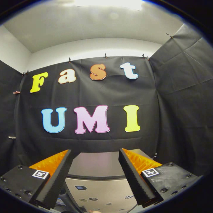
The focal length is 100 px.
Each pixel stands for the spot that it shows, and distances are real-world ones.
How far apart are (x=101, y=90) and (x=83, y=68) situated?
17.09 inches

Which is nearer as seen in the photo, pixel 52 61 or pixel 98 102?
pixel 98 102

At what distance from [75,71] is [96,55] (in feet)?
1.589

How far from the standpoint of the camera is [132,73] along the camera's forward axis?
3.588 feet

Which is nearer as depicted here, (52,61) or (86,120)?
(86,120)

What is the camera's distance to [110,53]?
1284mm

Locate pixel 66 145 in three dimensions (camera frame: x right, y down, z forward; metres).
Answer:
(-0.407, 0.470, 0.874)

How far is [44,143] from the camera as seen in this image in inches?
33.78

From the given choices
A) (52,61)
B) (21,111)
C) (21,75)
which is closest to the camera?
(21,111)

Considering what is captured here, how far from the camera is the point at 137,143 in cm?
89.6

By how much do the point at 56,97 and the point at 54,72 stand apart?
0.439 metres

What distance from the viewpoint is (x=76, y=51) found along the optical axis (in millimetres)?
1428

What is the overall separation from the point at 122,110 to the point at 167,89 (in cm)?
56.8

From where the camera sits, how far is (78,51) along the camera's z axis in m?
1.431

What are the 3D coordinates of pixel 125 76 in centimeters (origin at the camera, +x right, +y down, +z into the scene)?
(22.9, -41.1, 108.7)

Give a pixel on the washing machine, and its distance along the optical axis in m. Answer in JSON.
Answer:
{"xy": [96, 164], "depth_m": 0.370}

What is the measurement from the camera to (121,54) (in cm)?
126.7

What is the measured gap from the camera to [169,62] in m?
0.789
